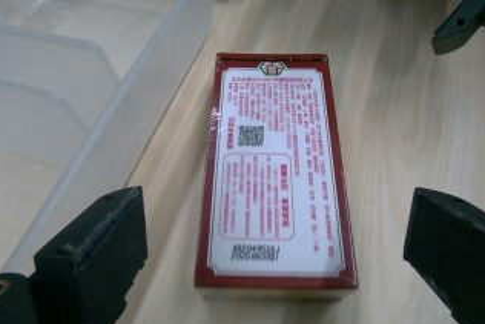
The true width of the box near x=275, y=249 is 5.7 centimeters.
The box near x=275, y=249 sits 12.4 centimeters from the camera.
